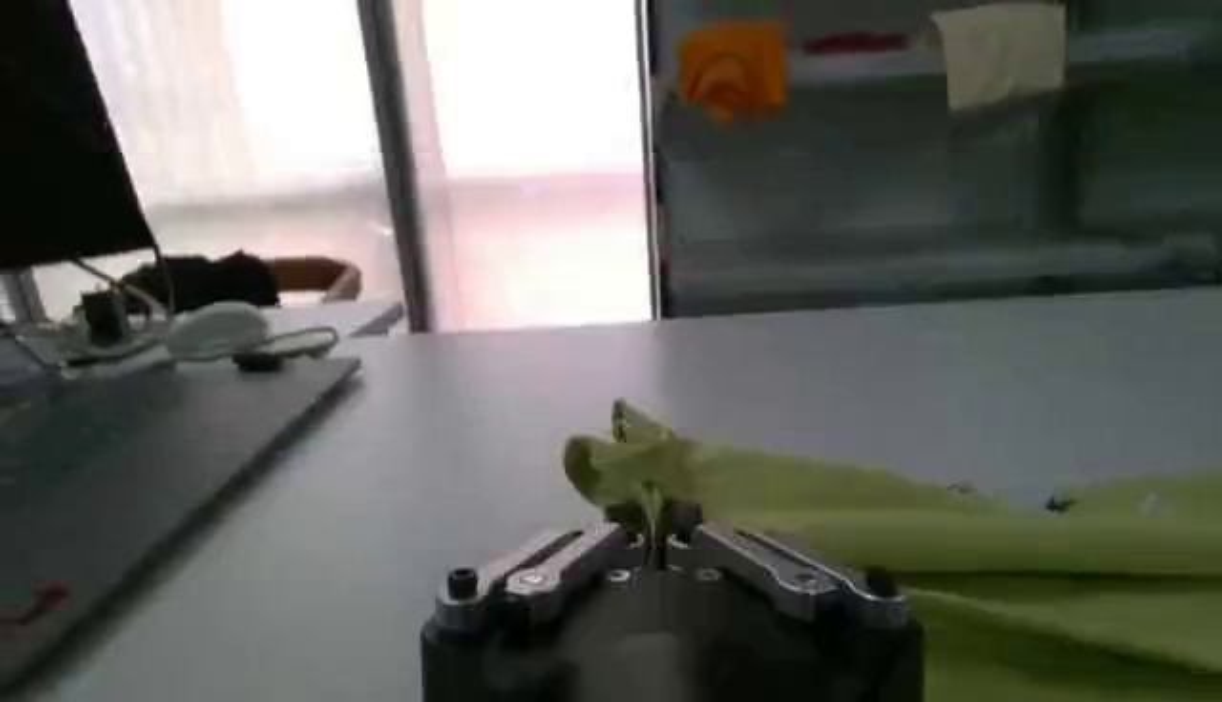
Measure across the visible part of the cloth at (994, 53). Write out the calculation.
Actual size ≈ 19.1 cm
Edge pixels: (946, 61), (1064, 44)
Size in pixels = √((1064 - 946)² + (61 - 44)²) = 119 px
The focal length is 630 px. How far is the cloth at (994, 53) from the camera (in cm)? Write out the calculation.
Depth = focal length × actual size / size in pixels = 630 × 19.1 / 119 = 101.1 cm
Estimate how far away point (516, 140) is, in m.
1.68
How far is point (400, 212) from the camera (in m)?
1.75
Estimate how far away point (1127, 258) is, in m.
1.14
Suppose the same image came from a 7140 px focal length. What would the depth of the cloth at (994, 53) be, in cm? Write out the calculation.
Depth = focal length × actual size / size in pixels = 7140 × 19.1 / 119 = 1146.0 cm
